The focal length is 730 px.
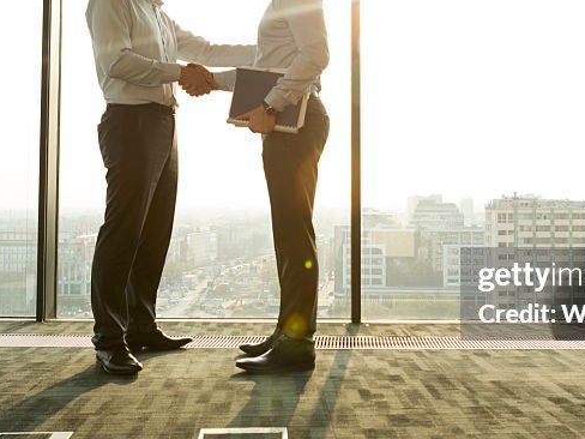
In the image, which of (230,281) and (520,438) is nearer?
(520,438)

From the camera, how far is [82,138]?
12.3ft

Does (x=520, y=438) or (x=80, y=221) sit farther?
(x=80, y=221)

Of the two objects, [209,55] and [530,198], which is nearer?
[209,55]

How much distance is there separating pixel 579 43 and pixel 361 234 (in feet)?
4.88

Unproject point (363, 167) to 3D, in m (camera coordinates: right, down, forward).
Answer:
(0.35, -0.26, 3.57)

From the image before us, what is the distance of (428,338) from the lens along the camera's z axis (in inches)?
125

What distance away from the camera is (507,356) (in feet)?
9.08

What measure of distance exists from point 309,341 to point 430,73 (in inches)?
64.8

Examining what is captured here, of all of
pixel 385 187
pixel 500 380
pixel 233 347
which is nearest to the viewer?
pixel 500 380

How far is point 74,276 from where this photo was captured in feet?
12.4

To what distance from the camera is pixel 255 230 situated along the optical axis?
368 cm

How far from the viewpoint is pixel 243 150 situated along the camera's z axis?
3615 millimetres

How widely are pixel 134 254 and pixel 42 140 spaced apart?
1.31 metres

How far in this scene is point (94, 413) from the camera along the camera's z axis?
2080mm

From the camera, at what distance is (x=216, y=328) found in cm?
355

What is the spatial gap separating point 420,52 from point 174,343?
1831 mm

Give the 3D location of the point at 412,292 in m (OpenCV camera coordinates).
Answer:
(0.60, 0.35, 3.62)

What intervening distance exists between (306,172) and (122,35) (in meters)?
0.82

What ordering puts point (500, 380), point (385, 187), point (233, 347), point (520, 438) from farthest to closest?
point (385, 187), point (233, 347), point (500, 380), point (520, 438)

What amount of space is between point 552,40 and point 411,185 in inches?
41.2

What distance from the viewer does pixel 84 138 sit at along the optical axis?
3.75 metres

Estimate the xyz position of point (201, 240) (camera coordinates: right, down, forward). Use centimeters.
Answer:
(-44, 10, 370)
